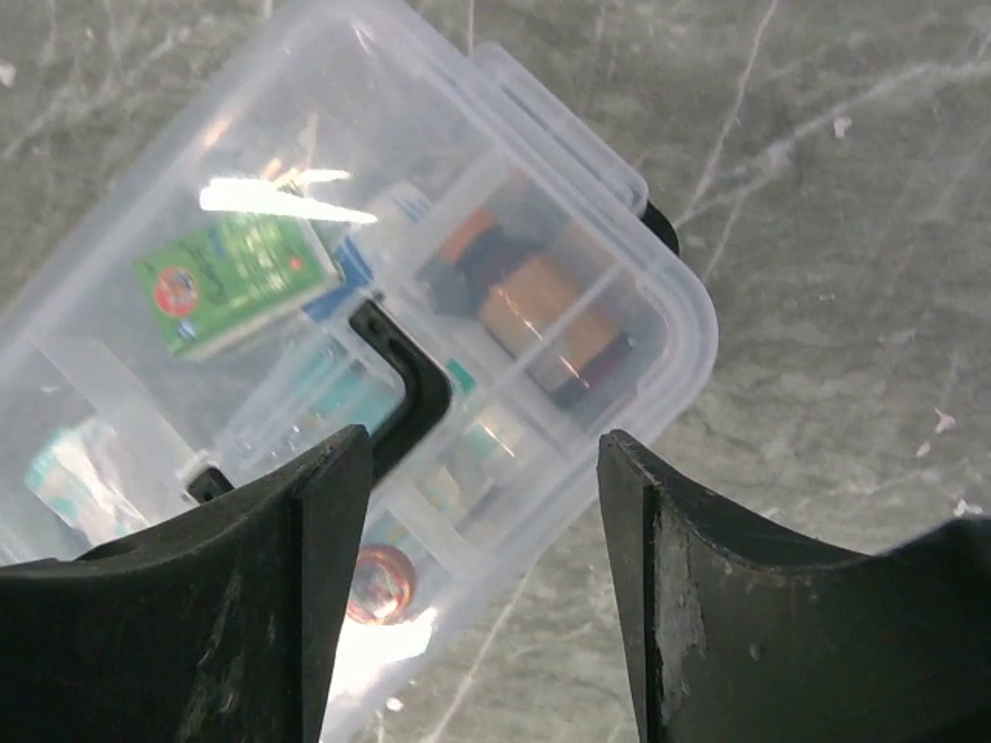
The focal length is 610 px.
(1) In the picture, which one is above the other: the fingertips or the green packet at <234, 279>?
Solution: The green packet at <234, 279> appears above the fingertips in the picture.
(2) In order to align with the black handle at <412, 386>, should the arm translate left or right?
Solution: My answer: left.
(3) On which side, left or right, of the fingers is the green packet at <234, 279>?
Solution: Left!
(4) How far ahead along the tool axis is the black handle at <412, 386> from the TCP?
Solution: 0.022 metres from the fingertips.
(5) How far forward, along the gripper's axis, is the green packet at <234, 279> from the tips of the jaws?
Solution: 0.056 metres along the approach axis.
